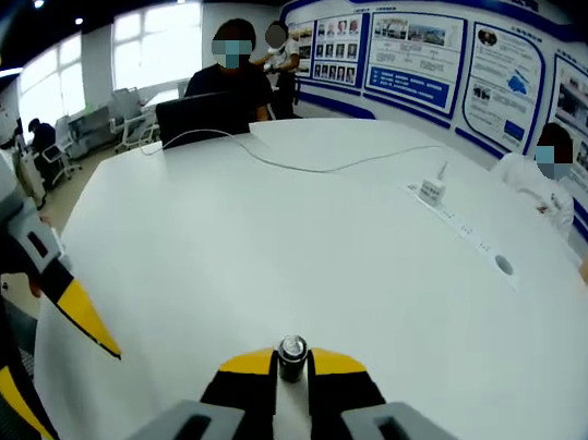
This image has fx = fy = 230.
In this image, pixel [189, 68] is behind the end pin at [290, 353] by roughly 3.22 m.
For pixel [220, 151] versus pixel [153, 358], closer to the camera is pixel [153, 358].
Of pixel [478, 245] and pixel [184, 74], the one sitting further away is pixel [184, 74].
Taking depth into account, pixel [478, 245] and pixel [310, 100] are 3.82 m apart.
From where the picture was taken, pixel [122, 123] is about 2.70 m away.
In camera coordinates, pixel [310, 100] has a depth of 3.49 m.
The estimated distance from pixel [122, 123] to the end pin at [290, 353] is 4.14 m.
